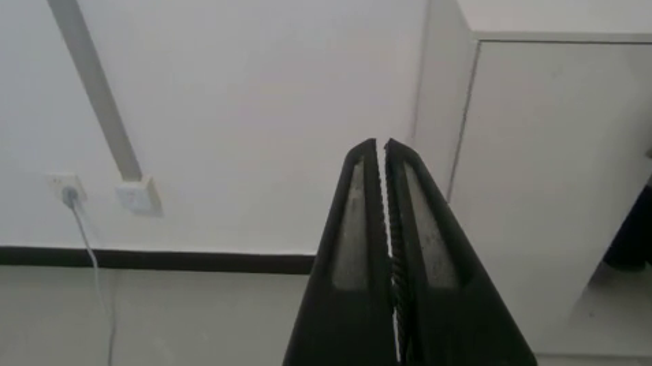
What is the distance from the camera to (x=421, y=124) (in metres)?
0.675

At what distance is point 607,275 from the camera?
857 millimetres

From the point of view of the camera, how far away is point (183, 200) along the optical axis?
35.41 inches

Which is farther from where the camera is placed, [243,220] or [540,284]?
[243,220]

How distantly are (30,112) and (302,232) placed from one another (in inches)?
21.04

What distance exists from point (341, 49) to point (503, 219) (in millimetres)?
340

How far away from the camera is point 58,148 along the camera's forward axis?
833 millimetres

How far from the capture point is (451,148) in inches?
18.77

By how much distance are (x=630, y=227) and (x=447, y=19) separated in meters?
0.482

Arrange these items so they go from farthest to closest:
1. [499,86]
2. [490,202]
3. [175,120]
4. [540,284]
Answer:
[175,120] → [540,284] → [490,202] → [499,86]

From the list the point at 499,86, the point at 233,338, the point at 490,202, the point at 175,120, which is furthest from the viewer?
the point at 233,338

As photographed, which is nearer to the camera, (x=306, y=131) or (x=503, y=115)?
(x=503, y=115)

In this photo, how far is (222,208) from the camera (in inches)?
35.92

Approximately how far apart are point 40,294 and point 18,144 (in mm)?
377

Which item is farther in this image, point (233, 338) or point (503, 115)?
point (233, 338)

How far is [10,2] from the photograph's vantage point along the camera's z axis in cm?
65.5

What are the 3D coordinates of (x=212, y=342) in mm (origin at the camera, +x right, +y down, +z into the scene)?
(-231, 324, 935)

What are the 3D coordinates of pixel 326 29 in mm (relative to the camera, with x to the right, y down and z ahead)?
(0, -225, 651)

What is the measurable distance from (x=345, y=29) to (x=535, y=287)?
0.466 m

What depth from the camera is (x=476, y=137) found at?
44.7 cm

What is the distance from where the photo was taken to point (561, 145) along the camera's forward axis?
45.6cm

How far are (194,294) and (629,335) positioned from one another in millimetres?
861

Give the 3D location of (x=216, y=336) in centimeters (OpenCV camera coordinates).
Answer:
(-22.4, 31.5, 94.1)
